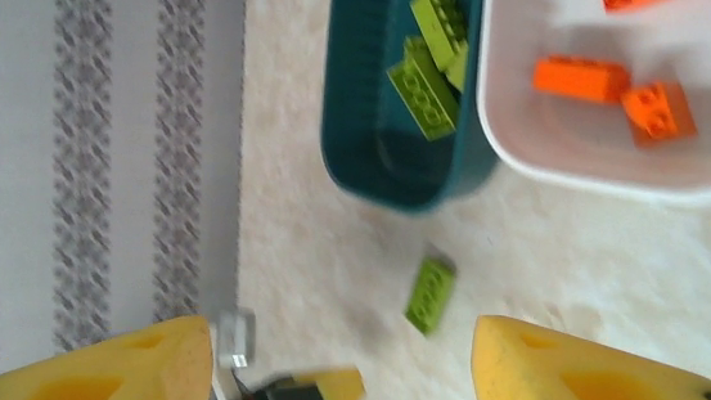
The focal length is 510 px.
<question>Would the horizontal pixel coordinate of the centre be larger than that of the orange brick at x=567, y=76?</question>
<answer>no</answer>
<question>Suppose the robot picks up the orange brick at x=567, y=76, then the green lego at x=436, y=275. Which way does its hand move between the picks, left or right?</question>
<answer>left</answer>
